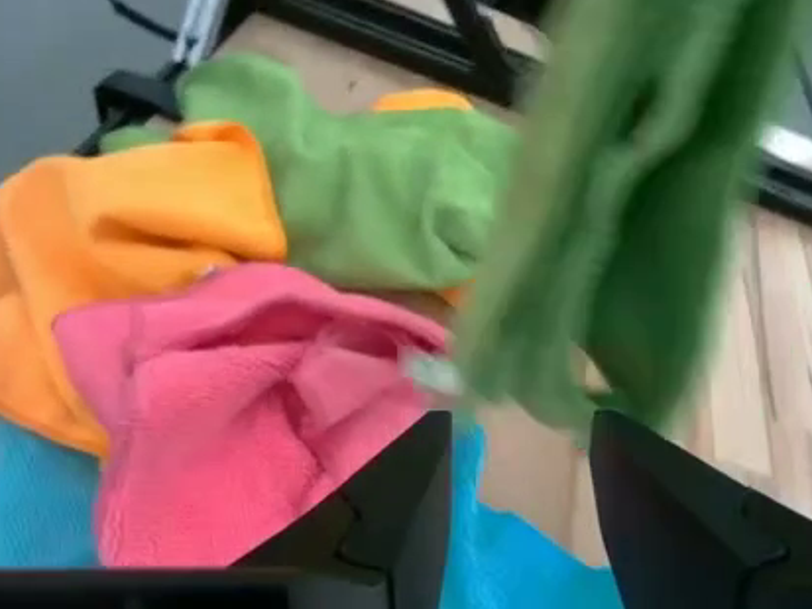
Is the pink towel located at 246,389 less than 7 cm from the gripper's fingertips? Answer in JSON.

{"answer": false}

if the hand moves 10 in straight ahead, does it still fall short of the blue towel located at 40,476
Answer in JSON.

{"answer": false}

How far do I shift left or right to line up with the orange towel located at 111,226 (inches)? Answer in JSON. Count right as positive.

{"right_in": -7.5}

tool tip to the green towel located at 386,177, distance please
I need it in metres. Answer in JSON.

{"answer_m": 0.303}

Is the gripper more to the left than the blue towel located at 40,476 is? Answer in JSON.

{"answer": false}

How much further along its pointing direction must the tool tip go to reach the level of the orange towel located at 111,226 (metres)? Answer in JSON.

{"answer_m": 0.219}

